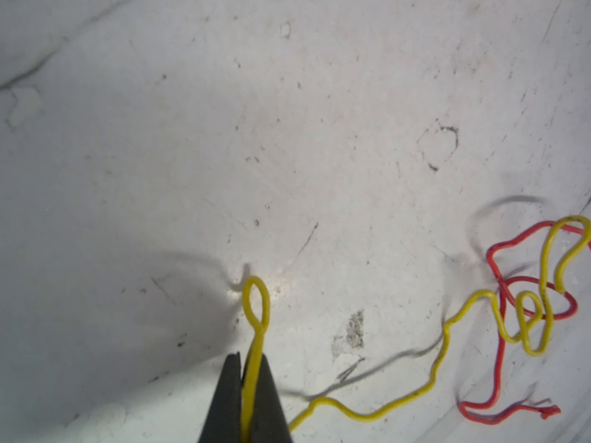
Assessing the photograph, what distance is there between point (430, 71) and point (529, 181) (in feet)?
0.314

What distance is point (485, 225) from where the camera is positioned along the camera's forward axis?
166mm

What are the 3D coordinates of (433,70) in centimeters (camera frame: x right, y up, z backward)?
(5.4, 5.7, -12.4)

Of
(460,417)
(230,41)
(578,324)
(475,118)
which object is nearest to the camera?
(230,41)

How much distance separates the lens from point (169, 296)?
8.9cm

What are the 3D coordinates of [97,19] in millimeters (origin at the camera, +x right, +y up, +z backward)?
(-50, 48, -63)

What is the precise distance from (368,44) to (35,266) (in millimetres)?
126

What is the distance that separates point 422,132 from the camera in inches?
5.08

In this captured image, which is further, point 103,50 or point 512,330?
point 512,330

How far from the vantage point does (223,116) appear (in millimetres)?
85

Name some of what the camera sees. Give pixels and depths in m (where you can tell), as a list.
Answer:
- table (112,136): 0.070 m
- red cable (499,365)
- yellow cable (374,416)

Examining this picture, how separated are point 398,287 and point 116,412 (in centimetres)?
12.3

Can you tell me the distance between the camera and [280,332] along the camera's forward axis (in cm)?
11.5

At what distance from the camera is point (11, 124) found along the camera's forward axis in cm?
5.9

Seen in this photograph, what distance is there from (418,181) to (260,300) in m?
0.083

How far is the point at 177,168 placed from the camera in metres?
0.081

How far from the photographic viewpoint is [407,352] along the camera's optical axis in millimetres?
158

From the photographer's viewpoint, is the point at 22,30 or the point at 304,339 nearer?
the point at 22,30
